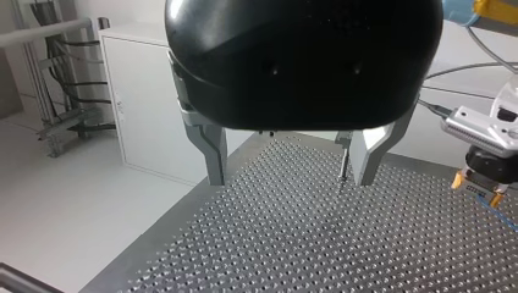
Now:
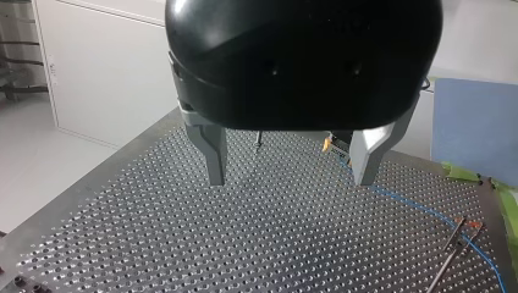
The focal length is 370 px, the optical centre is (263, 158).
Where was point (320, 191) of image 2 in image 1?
[431, 236]
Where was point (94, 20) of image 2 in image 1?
[159, 56]
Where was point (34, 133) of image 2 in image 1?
[104, 170]
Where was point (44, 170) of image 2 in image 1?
[113, 206]
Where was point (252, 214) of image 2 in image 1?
[350, 270]
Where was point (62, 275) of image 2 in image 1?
out of view
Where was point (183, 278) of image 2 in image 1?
out of view
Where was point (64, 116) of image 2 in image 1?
[131, 152]
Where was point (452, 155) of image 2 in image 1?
out of view
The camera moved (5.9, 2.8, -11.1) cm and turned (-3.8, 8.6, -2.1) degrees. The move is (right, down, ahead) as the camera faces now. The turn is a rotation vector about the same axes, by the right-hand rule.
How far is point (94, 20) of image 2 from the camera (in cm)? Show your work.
Same point in image 1: (159, 56)
Lens distortion: small
Corrected for the turn = (159, 56) rotated by (3.8, -8.6, 2.1) degrees = (98, 17)
Parallax in x = 98 - 94 = 4 px, too small to triangulate
Depth ≈ 156.7 cm
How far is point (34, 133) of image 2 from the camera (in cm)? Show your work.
Same point in image 1: (104, 170)
Lens distortion: small
Corrected for the turn = (104, 170) rotated by (3.8, -8.6, 2.1) degrees = (33, 138)
Parallax in y = 138 - 133 = 5 px, too small to triangulate
Depth ≈ 200.8 cm
